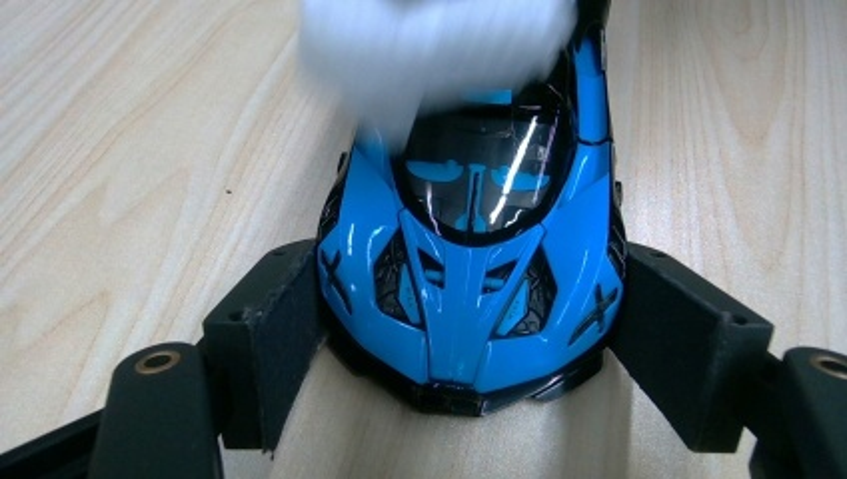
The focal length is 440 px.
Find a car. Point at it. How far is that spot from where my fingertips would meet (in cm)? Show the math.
Where the fingertips would meet: pixel (460, 268), depth ≈ 11.4 cm
Car: pixel (472, 246), depth ≈ 8.3 cm
Ahead = object depth - fingertip depth = 8.3 - 11.4 = -3.1 cm
Right of the fingertips ≈ 0.0 cm
Down from the fingertips ≈ -0.6 cm
Distance = sqrt(ahead^2 + right^2 + down^2) = sqrt((-3.1)^2 + 0.0^2 + (-0.6)^2) = 3.2 cm
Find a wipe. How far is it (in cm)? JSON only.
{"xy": [400, 54], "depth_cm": 6.9}
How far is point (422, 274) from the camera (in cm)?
8.2
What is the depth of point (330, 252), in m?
0.084
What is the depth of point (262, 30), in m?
0.163
